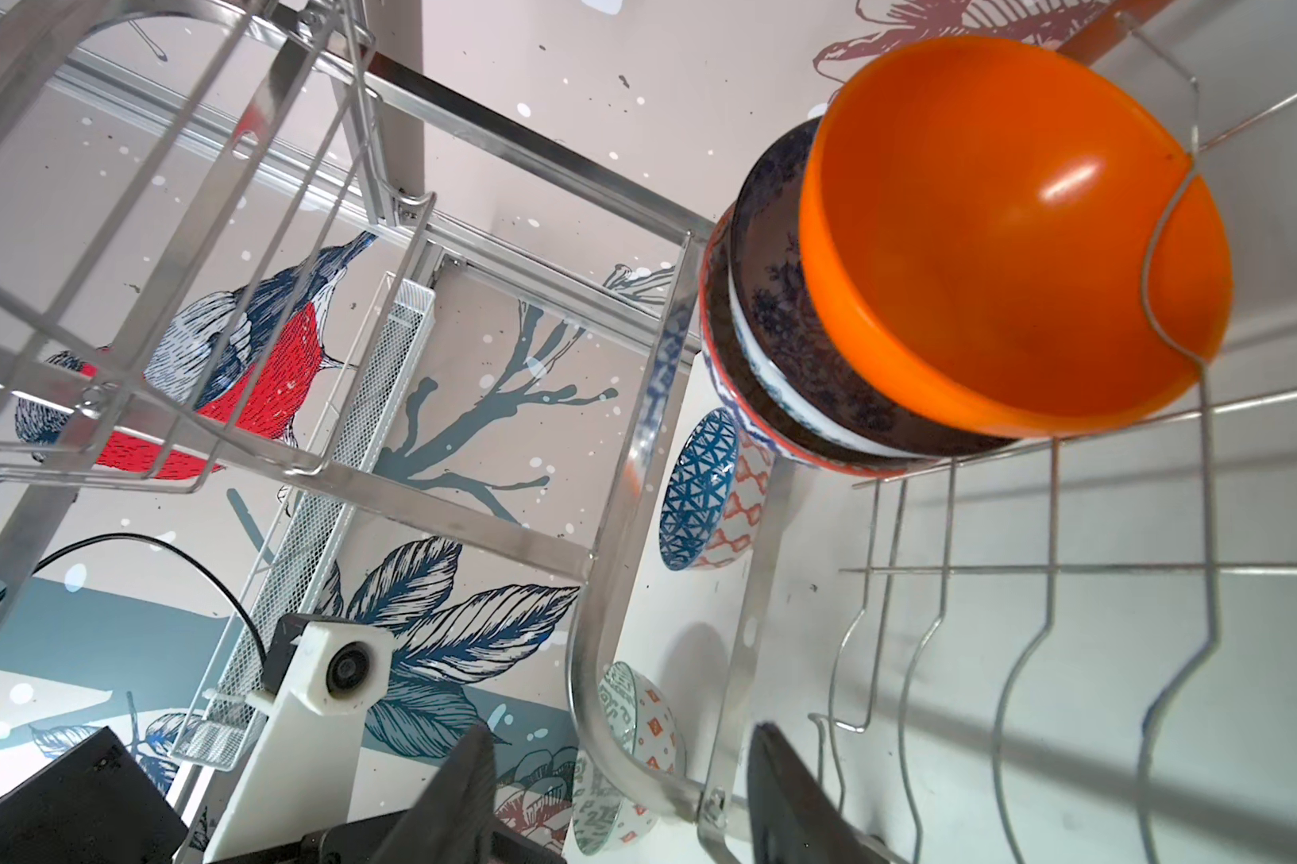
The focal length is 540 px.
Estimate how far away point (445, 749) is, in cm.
60.3
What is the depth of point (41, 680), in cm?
51.2
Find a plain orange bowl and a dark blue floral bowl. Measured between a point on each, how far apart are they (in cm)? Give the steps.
Plain orange bowl: at (1017, 240), depth ≈ 16.3 cm
Dark blue floral bowl: at (769, 306), depth ≈ 16.4 cm
Difference in the image plane ≈ 7.8 cm
Depth difference = 16.4 - 16.3 = 0.1 cm
Total distance = sqrt(difference in the image plane^2 + depth difference^2) = sqrt(7.8^2 + 0.1^2) = 7.8 cm
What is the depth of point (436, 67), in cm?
46.5
